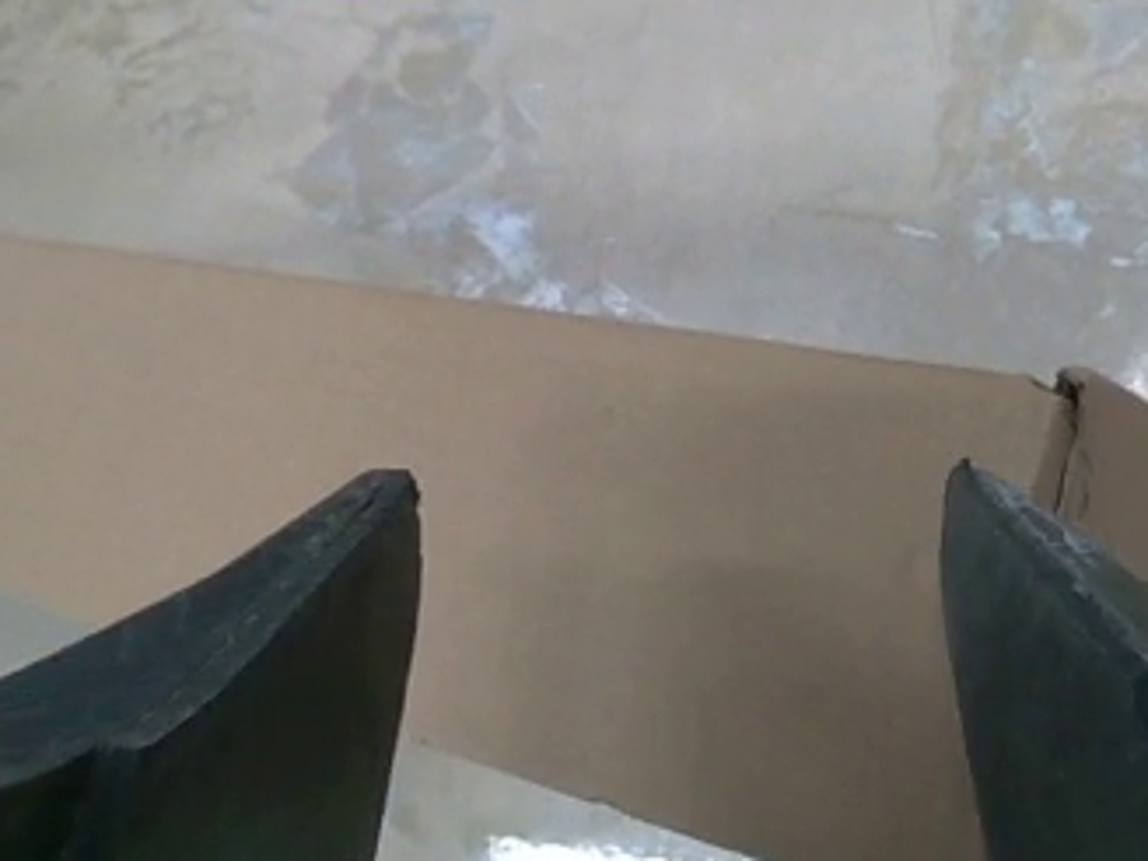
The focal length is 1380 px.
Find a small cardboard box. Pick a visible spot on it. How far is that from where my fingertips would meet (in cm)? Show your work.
Where the fingertips would meet: pixel (672, 498), depth ≈ 14.9 cm
Small cardboard box: pixel (684, 624), depth ≈ 16.9 cm
Ahead = object depth - fingertip depth = 16.9 - 14.9 = 2.0 cm
Right of the fingertips ≈ 0.1 cm
Down from the fingertips ≈ 1.8 cm
Total distance = √(ahead² + right² + down²) = √(2.0² + 0.1² + 1.8²) = 2.7 cm
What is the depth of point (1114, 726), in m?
0.090
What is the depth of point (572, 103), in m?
0.421
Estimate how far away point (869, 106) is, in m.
0.376
